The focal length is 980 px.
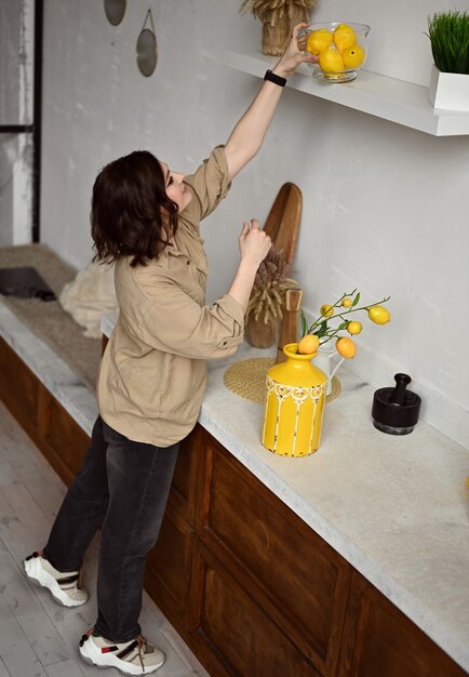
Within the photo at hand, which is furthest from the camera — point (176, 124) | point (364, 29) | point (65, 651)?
point (176, 124)

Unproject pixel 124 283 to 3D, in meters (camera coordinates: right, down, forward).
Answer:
(-0.24, -0.12, 2.10)

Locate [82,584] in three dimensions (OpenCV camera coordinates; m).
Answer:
(-0.44, 0.71, 2.80)

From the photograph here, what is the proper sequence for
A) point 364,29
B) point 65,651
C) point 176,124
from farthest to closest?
point 176,124, point 65,651, point 364,29

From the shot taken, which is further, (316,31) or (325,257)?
(325,257)

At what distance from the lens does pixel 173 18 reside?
308 centimetres

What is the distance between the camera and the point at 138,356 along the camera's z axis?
2.24 m

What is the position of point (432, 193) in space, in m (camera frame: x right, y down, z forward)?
(0.45, -0.33, 2.21)

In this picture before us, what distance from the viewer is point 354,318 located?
2516mm

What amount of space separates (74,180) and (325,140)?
1668 mm

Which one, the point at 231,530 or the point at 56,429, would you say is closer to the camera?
the point at 231,530

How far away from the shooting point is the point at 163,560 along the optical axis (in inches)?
103

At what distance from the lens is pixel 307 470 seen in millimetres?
2074

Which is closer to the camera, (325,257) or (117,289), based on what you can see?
(117,289)

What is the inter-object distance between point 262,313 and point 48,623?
1013mm

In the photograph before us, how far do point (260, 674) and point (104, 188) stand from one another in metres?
1.16

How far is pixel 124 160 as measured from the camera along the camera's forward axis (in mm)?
2047

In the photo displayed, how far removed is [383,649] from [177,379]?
76cm

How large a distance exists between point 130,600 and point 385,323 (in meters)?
0.93

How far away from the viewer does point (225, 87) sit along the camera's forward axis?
288 centimetres

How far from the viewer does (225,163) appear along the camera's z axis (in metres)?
2.39

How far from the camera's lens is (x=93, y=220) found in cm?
210

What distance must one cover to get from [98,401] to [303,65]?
94 centimetres
